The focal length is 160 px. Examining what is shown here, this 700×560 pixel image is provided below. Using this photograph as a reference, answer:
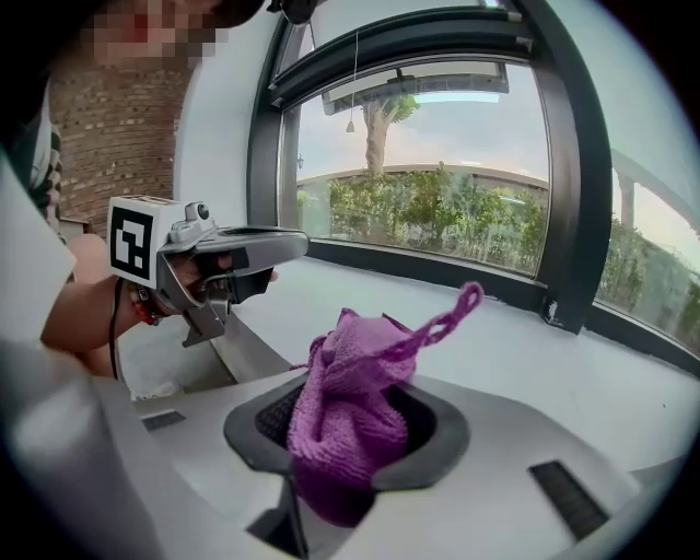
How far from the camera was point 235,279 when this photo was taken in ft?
0.545

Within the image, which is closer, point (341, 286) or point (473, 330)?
point (473, 330)

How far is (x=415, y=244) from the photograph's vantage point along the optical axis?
400mm

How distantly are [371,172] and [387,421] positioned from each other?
1.698 ft

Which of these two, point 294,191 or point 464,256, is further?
point 294,191

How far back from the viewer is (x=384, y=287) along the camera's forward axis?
30.8 cm

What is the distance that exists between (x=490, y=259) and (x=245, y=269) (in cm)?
44.6

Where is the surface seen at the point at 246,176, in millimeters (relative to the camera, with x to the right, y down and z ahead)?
(-394, -417, 505)

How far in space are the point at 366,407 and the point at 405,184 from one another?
1.504 feet

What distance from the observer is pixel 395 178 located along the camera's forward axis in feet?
1.249

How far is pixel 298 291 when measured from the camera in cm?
28.5

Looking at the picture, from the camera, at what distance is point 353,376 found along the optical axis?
0.073 meters

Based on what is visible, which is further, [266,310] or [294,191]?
[294,191]

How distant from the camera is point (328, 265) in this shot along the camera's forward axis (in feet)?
1.388

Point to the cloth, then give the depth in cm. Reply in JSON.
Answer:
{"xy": [348, 406], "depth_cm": 7.2}

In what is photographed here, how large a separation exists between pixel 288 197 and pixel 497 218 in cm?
70.0

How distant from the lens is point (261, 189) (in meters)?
0.541

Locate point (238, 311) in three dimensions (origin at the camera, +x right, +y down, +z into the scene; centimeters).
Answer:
(-16.3, 3.8, 21.5)
